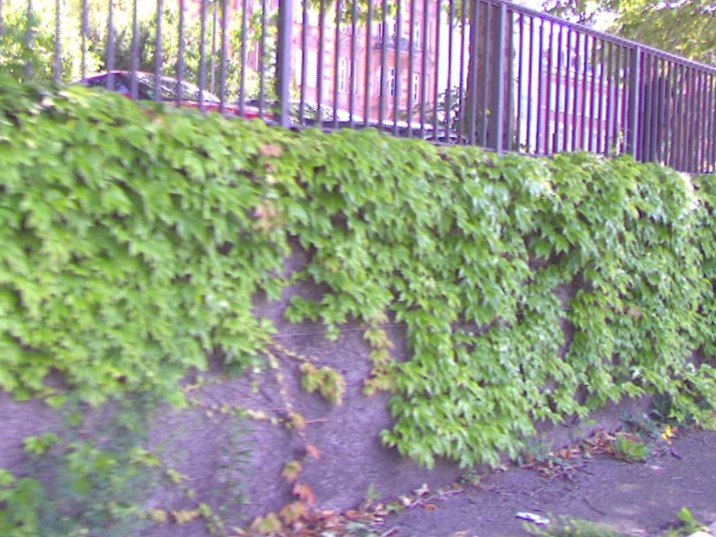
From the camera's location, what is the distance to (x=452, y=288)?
17.3ft

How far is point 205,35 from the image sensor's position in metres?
4.03

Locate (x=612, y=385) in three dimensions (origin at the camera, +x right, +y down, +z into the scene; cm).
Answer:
(162, 74, 676)

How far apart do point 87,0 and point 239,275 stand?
1.27m

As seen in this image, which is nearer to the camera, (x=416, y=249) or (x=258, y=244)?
(x=258, y=244)

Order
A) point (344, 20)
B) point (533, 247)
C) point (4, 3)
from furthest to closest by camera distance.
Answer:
1. point (533, 247)
2. point (344, 20)
3. point (4, 3)

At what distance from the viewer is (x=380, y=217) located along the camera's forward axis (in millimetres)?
4655

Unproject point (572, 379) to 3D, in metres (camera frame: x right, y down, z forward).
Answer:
(1.32, 0.68, 6.47)

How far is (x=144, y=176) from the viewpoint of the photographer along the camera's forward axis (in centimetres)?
352

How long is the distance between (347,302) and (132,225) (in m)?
1.35

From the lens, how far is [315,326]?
449 centimetres

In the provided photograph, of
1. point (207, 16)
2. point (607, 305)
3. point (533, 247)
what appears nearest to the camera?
point (207, 16)

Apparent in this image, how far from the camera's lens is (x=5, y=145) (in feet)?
9.61

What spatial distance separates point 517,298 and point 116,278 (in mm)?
3110

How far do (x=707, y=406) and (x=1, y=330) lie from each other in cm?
616

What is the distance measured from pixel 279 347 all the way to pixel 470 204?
155 centimetres

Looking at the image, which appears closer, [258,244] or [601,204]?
[258,244]

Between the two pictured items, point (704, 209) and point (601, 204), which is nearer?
point (601, 204)

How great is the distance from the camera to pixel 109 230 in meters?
3.40

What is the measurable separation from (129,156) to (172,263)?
476mm

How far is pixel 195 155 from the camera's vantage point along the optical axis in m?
3.65

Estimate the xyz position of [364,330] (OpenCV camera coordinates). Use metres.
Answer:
(0.02, 0.30, 4.77)

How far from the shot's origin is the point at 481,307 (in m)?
5.44
